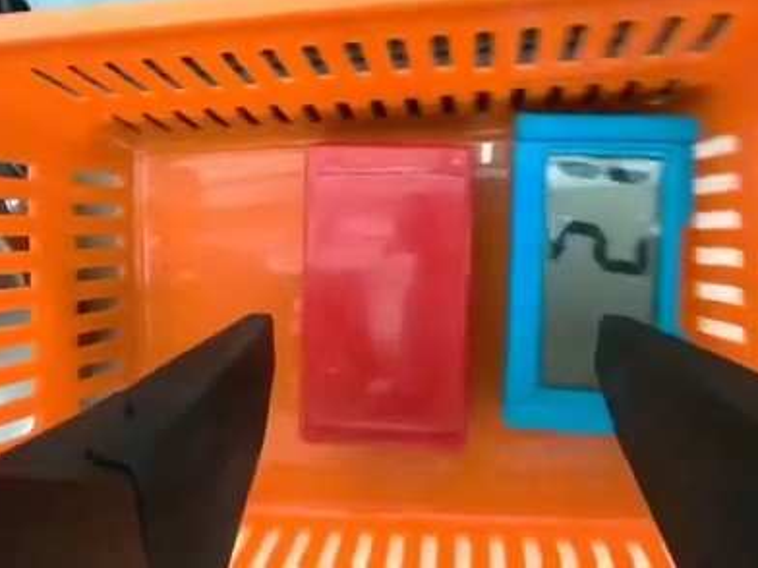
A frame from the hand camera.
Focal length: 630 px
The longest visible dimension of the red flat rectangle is 6 cm.
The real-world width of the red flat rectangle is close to 3 cm.
